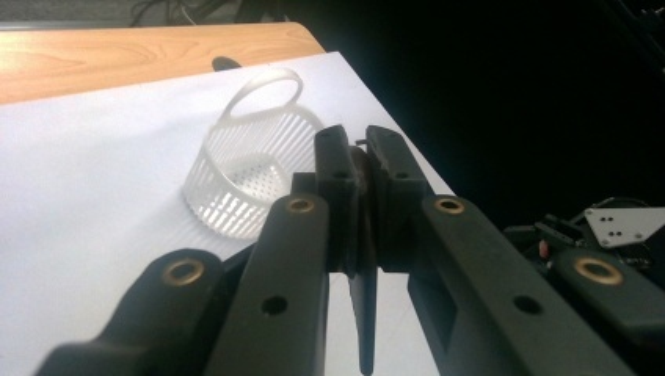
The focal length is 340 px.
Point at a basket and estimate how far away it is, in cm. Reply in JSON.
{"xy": [242, 171], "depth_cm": 38.1}
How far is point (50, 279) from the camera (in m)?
0.240
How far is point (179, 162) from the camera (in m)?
0.346
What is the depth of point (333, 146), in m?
0.107
